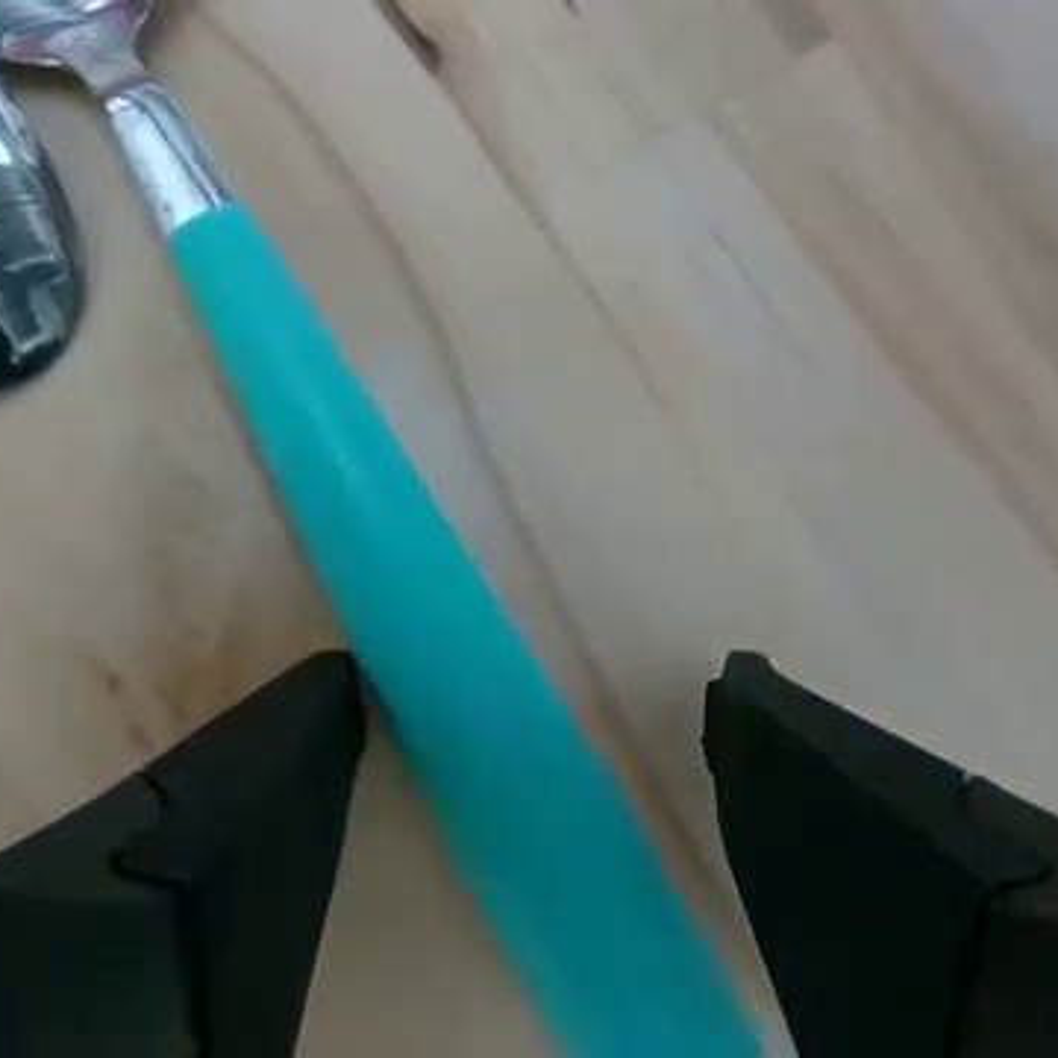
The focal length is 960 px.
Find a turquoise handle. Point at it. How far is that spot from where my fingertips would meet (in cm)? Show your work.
Where the fingertips would meet: at (528, 698), depth ≈ 10.9 cm
Turquoise handle: at (553, 850), depth ≈ 9.4 cm
Ahead = object depth - fingertip depth = 9.4 - 10.9 = -1.5 cm
Right of the fingertips ≈ 0.1 cm
Down from the fingertips ≈ 1.2 cm
Straight-line distance = √(ahead² + right² + down²) = √((-1.5)² + 0.1² + 1.2²) = 1.9 cm
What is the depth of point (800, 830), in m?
0.082
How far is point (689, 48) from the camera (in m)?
0.115
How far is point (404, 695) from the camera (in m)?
0.096
